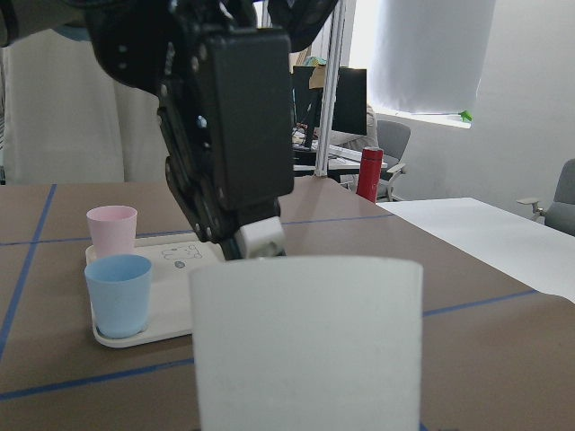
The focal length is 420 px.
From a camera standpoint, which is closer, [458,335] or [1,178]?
[458,335]

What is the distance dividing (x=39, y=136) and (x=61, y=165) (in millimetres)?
128

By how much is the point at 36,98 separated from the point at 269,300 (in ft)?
5.531

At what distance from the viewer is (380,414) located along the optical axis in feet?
0.440

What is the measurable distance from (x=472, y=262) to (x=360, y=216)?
0.969 ft

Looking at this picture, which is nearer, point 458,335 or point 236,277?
point 236,277

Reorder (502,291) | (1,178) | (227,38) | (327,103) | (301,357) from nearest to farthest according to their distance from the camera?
(301,357), (227,38), (502,291), (327,103), (1,178)

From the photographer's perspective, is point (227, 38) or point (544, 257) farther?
point (544, 257)

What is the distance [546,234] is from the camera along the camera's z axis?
1315mm

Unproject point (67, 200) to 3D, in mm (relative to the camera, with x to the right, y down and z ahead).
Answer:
(-517, -32, 972)

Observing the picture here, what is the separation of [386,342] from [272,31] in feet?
0.409

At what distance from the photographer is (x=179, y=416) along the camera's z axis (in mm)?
403

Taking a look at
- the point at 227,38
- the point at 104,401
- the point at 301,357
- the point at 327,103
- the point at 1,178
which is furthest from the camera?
the point at 1,178

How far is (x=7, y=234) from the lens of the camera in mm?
764

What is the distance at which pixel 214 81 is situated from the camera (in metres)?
0.163

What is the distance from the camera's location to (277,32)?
166 millimetres

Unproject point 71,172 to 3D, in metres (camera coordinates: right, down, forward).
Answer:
(-0.835, -0.159, 1.597)

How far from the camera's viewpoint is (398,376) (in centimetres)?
13.8

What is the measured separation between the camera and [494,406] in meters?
0.448

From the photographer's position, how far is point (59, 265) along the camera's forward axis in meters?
0.673

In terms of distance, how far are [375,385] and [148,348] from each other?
0.424 metres

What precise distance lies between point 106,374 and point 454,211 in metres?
1.311

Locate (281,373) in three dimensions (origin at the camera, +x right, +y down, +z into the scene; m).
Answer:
(-0.002, 0.049, 0.128)
